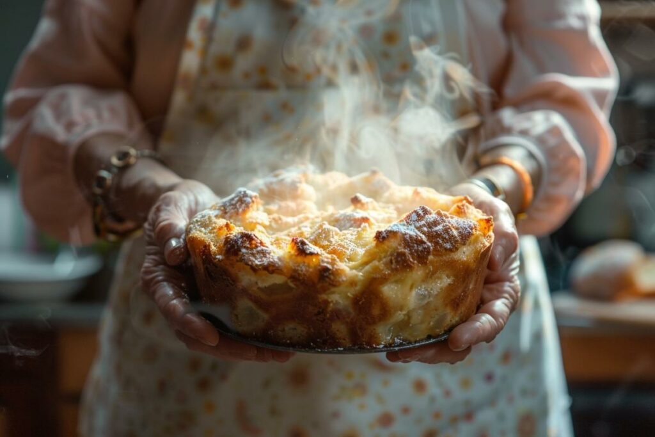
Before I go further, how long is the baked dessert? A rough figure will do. around 19 cm
